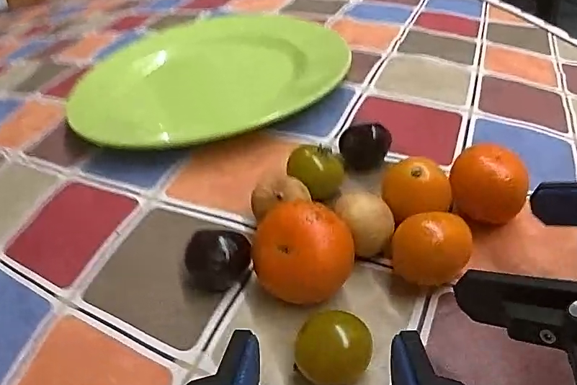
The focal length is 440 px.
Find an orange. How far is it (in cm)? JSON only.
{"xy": [302, 249], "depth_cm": 16.0}
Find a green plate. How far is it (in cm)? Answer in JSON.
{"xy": [222, 76], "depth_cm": 32.2}
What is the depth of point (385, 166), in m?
0.241
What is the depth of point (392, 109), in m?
0.286
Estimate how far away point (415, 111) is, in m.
0.285
